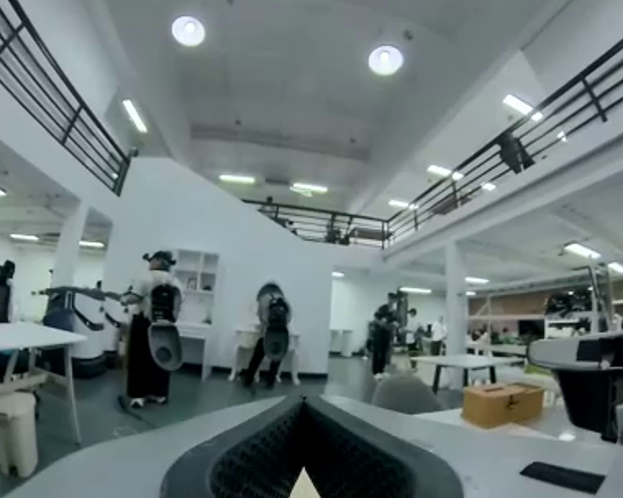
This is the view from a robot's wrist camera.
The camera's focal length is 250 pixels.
In camera coordinates, the surface at 156,115 has a depth of 15.2 feet.
The 3D distance between the surface at 372,212 and the surface at 156,115 comes to 24.0 feet.
Relative to the camera, the surface at 348,63 sits at a depth of 15.2 feet.
From the look of it, the surface at 502,95 is 12.5 feet from the camera.
Looking at the surface at 372,212 and the surface at 271,238, what sits nearer the lens is the surface at 271,238.
Out of the surface at 235,199 and the surface at 341,241, closest to the camera is the surface at 235,199.
